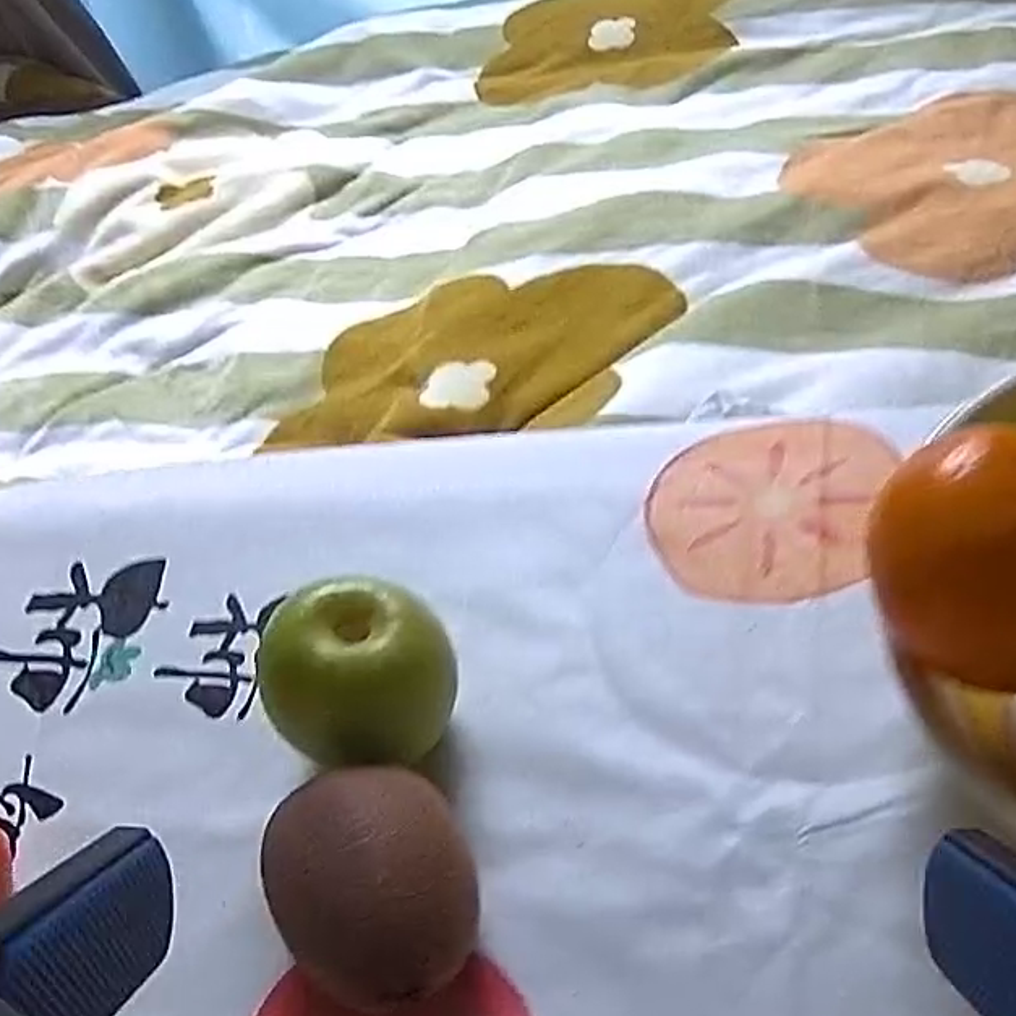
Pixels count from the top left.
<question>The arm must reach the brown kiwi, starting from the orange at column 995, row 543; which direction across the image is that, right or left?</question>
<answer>left</answer>
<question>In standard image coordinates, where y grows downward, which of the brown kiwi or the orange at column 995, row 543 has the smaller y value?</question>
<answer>the orange</answer>
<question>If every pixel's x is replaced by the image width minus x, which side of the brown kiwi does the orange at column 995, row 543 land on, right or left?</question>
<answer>left</answer>
